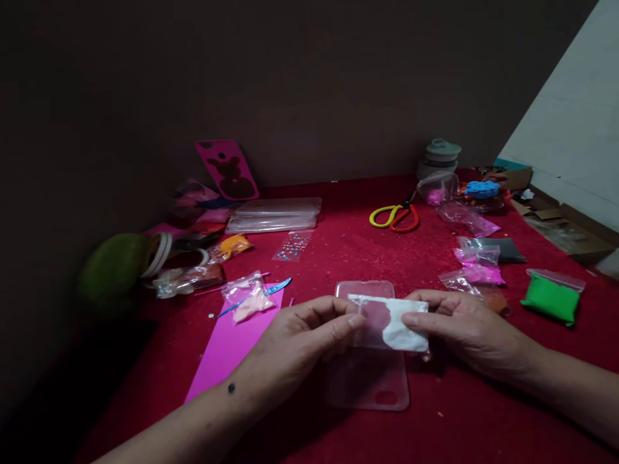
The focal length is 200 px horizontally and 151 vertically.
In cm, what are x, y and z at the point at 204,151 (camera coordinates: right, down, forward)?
(-20.1, -21.1, 45.1)

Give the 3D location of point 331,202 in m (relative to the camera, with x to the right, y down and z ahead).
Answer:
(0.050, -0.086, 0.442)

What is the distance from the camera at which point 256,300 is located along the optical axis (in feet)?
0.947

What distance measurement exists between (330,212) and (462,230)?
0.816 ft

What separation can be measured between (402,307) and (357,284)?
0.339 feet

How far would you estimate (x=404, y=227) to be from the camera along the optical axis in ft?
1.110

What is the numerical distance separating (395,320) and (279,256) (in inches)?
8.75

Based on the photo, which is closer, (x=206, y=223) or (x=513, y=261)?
(x=513, y=261)

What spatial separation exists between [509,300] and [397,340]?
0.581 ft

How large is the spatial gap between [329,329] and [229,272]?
230 millimetres

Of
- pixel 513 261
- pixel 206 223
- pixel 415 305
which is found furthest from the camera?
pixel 206 223

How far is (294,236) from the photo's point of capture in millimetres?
380

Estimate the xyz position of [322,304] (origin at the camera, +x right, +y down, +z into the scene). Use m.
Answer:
(0.013, 0.092, 0.197)

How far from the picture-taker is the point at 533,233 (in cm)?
28.0

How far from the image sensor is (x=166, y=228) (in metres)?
0.441

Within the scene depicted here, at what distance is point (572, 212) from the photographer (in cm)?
92.9

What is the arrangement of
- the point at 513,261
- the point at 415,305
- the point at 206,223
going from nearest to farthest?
the point at 415,305, the point at 513,261, the point at 206,223

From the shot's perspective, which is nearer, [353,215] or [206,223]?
[353,215]

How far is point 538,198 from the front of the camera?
3.599 feet

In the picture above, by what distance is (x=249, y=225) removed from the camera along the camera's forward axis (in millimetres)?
415

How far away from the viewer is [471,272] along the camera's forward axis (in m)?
0.238

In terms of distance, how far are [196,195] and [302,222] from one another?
10.81 inches
